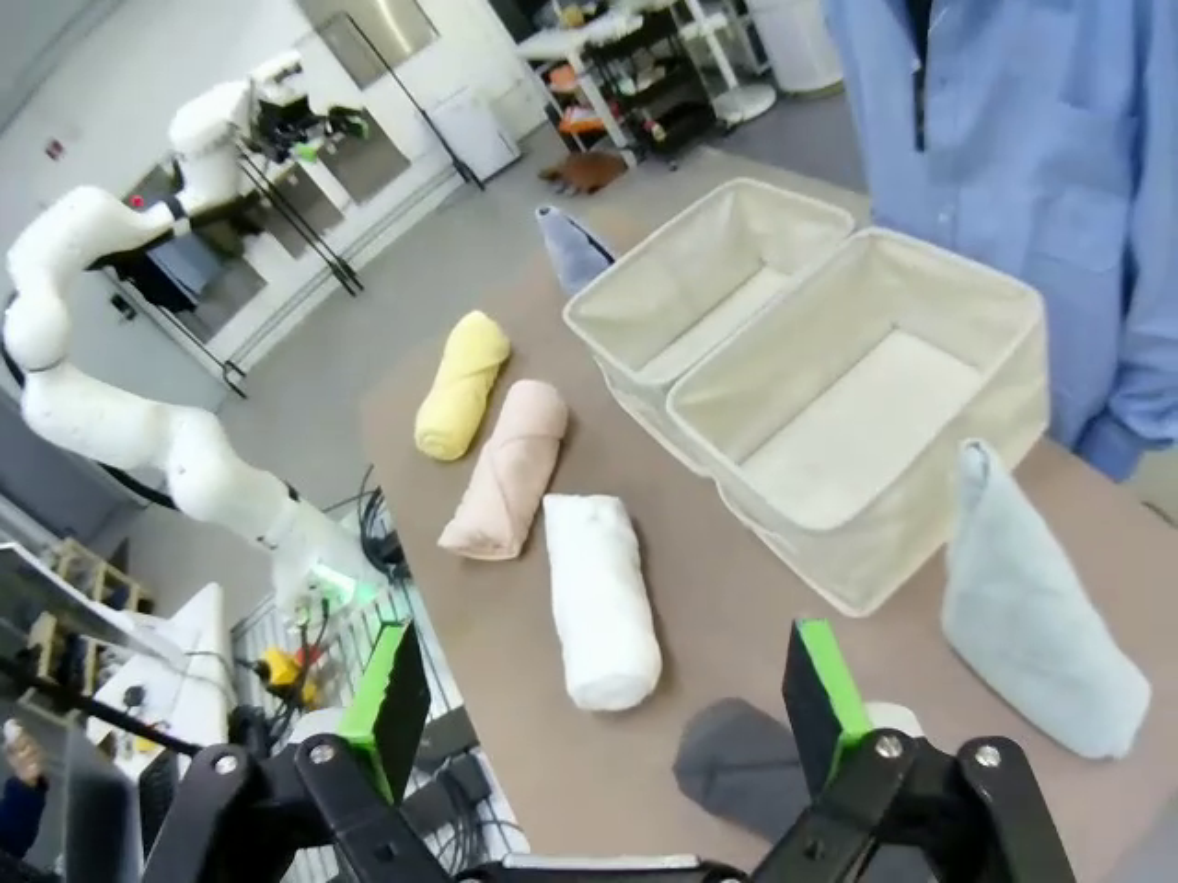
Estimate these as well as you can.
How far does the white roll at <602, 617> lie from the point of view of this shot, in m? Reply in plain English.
In camera coordinates, the white roll at <602, 617> has a depth of 0.557 meters.
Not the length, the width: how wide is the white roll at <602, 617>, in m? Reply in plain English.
To grasp the white roll at <602, 617>, the gripper must open about 0.085 meters.
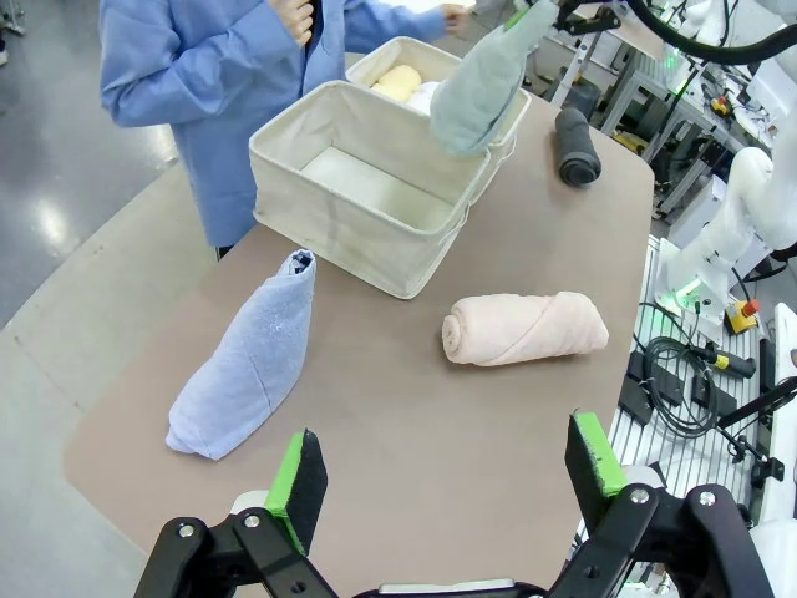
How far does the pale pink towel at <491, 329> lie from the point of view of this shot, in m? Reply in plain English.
In camera coordinates, the pale pink towel at <491, 329> has a depth of 0.541 meters.
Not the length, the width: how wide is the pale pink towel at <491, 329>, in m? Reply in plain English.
To grasp the pale pink towel at <491, 329>, the gripper must open about 0.083 meters.
